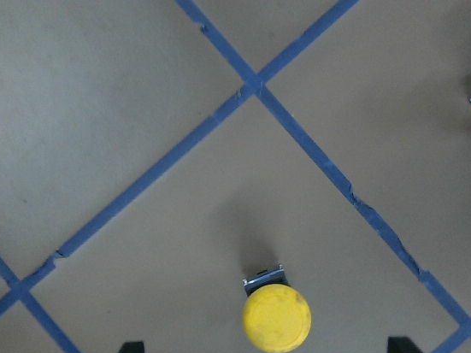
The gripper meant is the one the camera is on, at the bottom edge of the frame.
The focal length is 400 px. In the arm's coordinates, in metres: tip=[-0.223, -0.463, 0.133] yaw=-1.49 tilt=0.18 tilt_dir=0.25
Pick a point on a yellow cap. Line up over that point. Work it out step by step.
Yellow cap: at (277, 311)
Spot straight below the gripper: (259, 314)
Gap right in the picture ≈ 0.010 m
Gap up in the picture ≈ 0.002 m
Picture right, in the arm's axes = (cos(yaw), sin(yaw)) = (cos(-1.49), sin(-1.49)) = (0.081, -0.997)
Picture up, in the arm's axes = (-sin(yaw), cos(yaw)) = (0.997, 0.081)
Move = gap right * picture right + gap up * picture up = 0.010 * (0.081, -0.997) + 0.002 * (0.997, 0.081) = (0.003, -0.010) m
New position = tip + move = (-0.223, -0.463) + (0.003, -0.010) = (-0.220, -0.473) m
Length of the move = sqrt(0.003^2 + (-0.010)^2) = 0.010 m
Lined up to begin with (within 0.02 m)? 0.010 < 0.02, so yes
